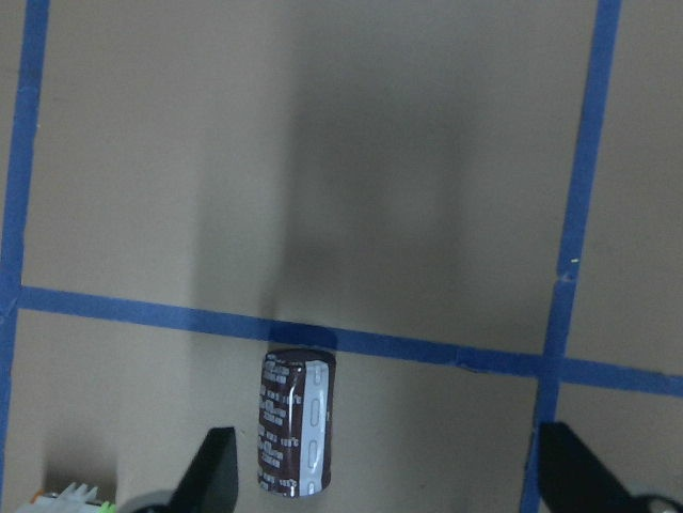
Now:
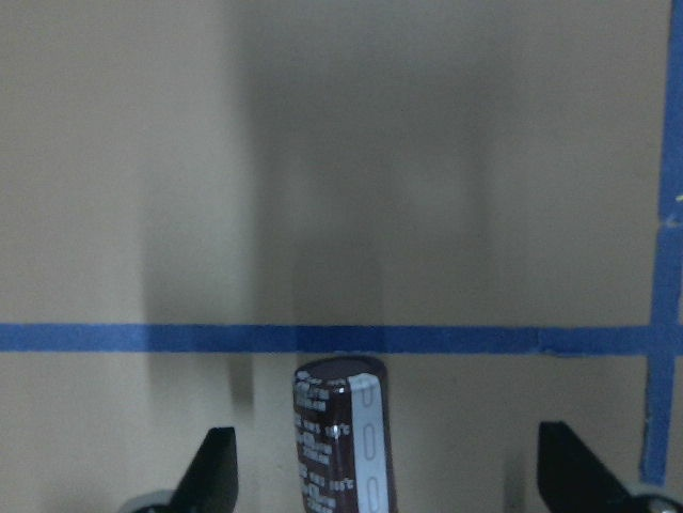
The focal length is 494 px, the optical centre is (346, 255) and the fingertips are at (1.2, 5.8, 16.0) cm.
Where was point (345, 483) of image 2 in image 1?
[292, 441]
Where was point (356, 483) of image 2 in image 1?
[301, 443]
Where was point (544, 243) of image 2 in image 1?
[475, 278]
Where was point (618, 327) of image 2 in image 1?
[518, 353]
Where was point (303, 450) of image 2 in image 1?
[264, 414]
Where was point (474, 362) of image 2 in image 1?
[405, 366]
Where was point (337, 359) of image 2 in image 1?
[300, 350]
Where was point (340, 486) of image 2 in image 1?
[288, 443]
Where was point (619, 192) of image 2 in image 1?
[532, 248]
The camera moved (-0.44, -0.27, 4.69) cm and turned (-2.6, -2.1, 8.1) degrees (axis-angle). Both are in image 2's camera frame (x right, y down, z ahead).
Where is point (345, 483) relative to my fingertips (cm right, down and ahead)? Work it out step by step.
Match in image 1: (292, 441)
Lens distortion: small
Corrected for the turn = (292, 441) rotated by (2.6, 2.1, -8.1) degrees = (336, 420)
Disparity in y = 420 - 483 = -63 px
Pixels from centre = 420 - 255 = 165 px
Depth = (focal length · move down - pixels from centre · move ahead) / disparity = (494 · (-0.27) - 165 · 4.69) / (-63) = (-133.38 - 773.85) / (-63) = -907.23 / (-63) = 14.4 cm
Right of the camera = (x - centre x) · depth / focal length = (345 - 346) · 14.4 / 494 = 0.0 cm
Down from the camera = (y - centre y) · depth / focal length = (483 - 255) · 14.4 / 494 = 6.6 cm
From the fingertips = (right, down, depth) - fingertips = (0.0, 6.6, 14.4) - (1.2, 5.8, 16.0) = (-1.2, 0.8, -1.6) cm
Would the fingertips close on that exact spot? yes
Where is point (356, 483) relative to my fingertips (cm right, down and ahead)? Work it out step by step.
Match in image 1: (301, 443)
Lens distortion: small
Corrected for the turn = (301, 443) rotated by (2.6, 2.1, -8.1) degrees = (345, 421)
Disparity in y = 421 - 483 = -62 px
Pixels from centre = 421 - 255 = 166 px
Depth = (focal length · move down - pixels from centre · move ahead) / disparity = (494 · (-0.27) - 166 · 4.69) / (-62) = (-133.38 - 778.54) / (-62) = -911.92 / (-62) = 14.7 cm
Right of the camera = (x - centre x) · depth / focal length = (356 - 346) · 14.7 / 494 = 0.3 cm
Down from the camera = (y - centre y) · depth / focal length = (483 - 255) · 14.7 / 494 = 6.8 cm
From the fingertips = (right, down, depth) - fingertips = (0.3, 6.8, 14.7) - (1.2, 5.8, 16.0) = (-0.9, 1.0, -1.3) cm
Would the fingertips close on that exact spot? yes
